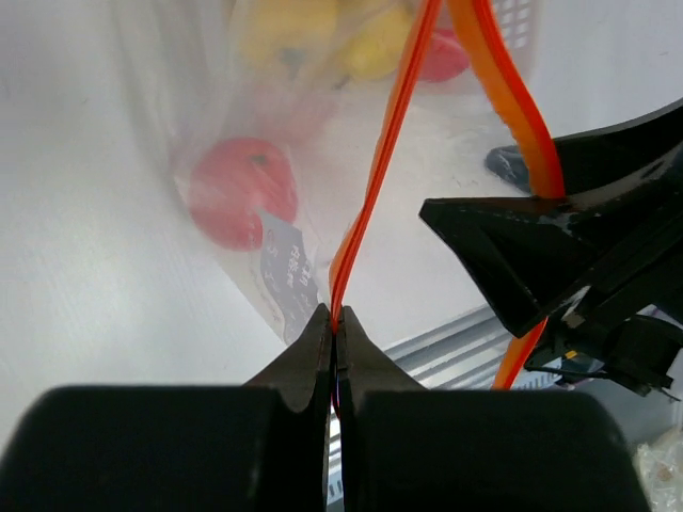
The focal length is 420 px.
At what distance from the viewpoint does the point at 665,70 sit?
21.23 inches

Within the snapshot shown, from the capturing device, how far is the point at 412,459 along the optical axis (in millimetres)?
30

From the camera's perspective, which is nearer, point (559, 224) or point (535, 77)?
point (559, 224)

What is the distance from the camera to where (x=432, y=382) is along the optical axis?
1.661 feet

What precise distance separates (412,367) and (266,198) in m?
0.263

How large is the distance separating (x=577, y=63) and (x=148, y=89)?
1.511 feet

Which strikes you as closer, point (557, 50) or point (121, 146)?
point (121, 146)

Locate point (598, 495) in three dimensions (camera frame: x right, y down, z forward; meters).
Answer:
(0.018, 0.016, 0.028)

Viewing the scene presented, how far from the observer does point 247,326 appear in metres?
0.394

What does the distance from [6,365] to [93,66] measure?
239 mm

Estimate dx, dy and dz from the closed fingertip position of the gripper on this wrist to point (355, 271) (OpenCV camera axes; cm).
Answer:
(1.5, -0.7, 27.7)

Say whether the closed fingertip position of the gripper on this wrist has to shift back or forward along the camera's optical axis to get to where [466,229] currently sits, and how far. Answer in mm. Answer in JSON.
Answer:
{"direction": "forward", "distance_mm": 40}

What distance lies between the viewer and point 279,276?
1.249 feet

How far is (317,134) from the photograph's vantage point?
0.373m

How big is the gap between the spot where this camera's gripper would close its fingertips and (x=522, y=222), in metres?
0.082

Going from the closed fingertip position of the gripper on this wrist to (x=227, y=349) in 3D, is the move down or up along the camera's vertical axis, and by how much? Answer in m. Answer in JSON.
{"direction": "down", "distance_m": 0.065}

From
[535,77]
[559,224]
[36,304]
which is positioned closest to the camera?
[559,224]

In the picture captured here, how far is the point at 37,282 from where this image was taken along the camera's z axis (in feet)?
1.040

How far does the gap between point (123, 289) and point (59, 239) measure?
0.060 metres

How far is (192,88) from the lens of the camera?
327mm

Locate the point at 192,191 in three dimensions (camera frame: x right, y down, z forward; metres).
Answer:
(-0.125, -0.057, 0.345)

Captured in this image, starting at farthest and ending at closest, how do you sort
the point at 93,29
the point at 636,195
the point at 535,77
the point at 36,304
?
the point at 535,77
the point at 36,304
the point at 93,29
the point at 636,195

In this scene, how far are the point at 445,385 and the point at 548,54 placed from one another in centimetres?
40.1

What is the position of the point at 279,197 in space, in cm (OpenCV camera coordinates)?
(-5.7, -5.5, 37.1)

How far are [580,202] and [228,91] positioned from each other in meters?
0.284

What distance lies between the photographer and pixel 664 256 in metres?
0.142

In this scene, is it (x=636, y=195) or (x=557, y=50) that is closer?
(x=636, y=195)
